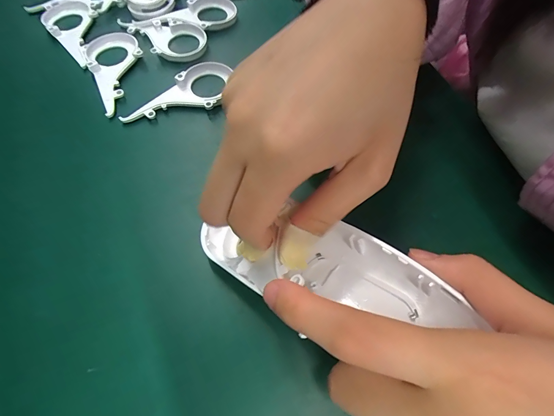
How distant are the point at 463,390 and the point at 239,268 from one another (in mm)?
107

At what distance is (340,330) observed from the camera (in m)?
0.10

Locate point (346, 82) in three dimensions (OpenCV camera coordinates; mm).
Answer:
(26, -48, 121)

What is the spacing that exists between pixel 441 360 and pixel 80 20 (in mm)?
414

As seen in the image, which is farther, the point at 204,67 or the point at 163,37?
the point at 163,37

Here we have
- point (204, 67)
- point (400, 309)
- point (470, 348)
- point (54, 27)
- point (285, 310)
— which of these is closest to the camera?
point (470, 348)

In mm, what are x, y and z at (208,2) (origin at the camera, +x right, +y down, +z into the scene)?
(-68, -203, 315)

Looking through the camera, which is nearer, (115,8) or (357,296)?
(357,296)

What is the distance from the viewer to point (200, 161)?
0.30 meters

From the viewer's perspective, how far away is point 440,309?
5.70 inches

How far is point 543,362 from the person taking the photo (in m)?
0.09

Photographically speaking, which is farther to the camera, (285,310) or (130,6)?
(130,6)

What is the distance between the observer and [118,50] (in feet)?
0.97

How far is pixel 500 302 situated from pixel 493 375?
3.9cm

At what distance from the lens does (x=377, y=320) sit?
0.11m

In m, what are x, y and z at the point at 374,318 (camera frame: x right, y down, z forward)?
(0.033, 0.038, 0.108)

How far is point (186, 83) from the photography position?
0.27m

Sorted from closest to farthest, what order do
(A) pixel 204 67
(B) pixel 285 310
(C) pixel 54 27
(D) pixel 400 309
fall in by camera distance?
(B) pixel 285 310 → (D) pixel 400 309 → (A) pixel 204 67 → (C) pixel 54 27

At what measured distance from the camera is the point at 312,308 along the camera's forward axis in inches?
4.54

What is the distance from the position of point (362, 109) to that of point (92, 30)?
30.4 centimetres

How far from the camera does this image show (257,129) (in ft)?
0.39

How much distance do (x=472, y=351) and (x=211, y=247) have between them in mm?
137

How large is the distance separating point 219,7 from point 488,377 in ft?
1.17
